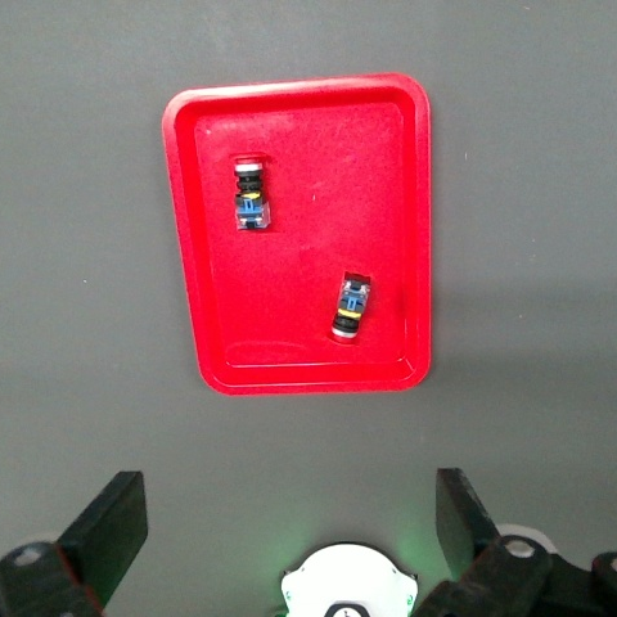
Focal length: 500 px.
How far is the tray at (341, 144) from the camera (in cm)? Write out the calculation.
Actual span: about 33.5 cm
Opposite edges: (293, 82), (309, 391)
Apparent span = sqrt((309 - 293)^2 + (391 - 82)^2) = 309 px
Depth = focal length * actual span / apparent span = 500 * 33.5 / 309 = 54.2 cm
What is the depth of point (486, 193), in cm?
52.5
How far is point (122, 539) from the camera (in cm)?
13.5
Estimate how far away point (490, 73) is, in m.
0.49
